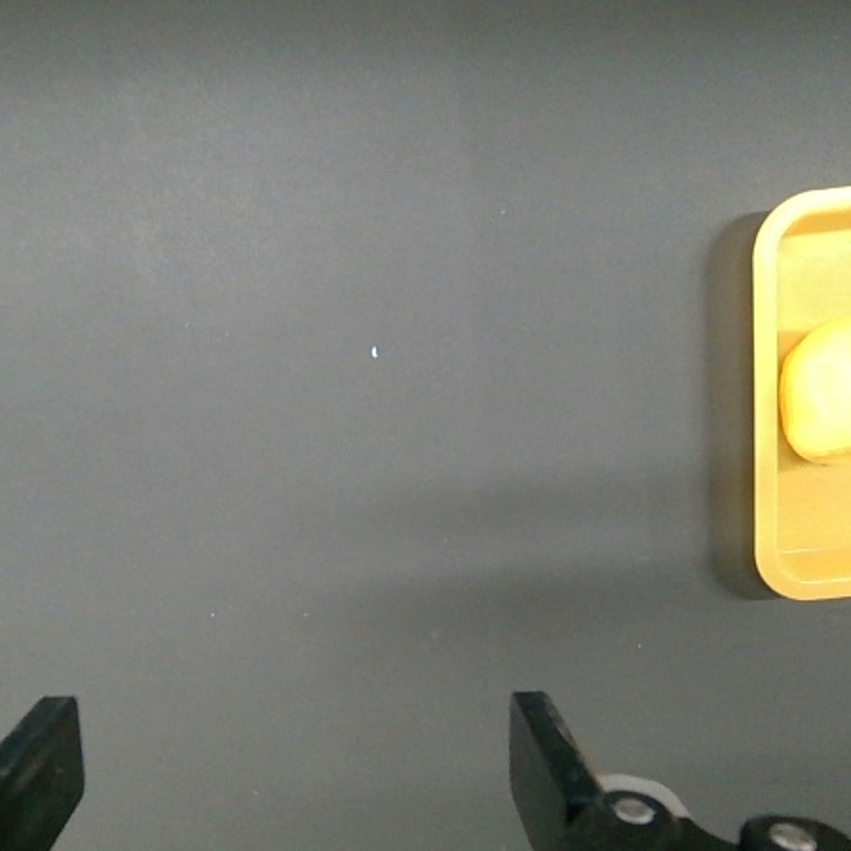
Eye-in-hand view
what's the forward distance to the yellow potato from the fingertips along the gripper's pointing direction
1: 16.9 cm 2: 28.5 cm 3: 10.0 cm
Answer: 2
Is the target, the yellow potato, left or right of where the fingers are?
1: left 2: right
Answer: 2
